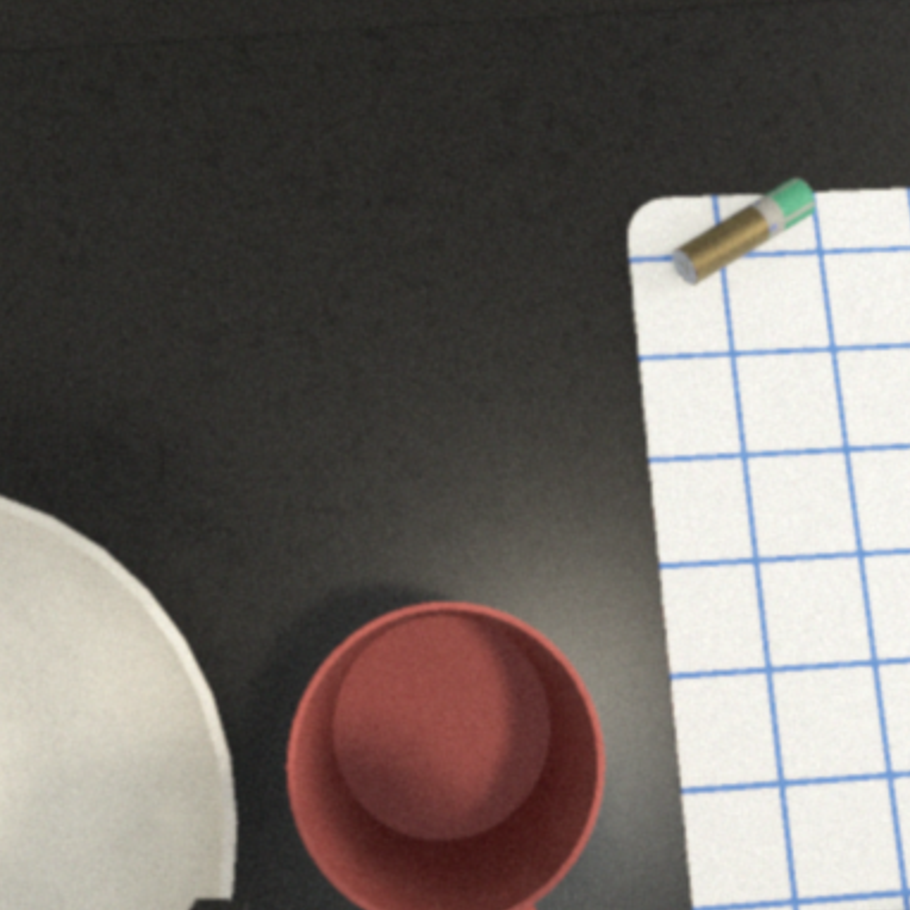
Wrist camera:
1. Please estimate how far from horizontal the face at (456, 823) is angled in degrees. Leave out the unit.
1
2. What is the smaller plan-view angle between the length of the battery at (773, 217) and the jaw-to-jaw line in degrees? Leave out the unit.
33
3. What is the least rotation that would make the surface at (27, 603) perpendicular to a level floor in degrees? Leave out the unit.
54
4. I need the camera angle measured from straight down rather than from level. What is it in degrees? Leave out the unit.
11
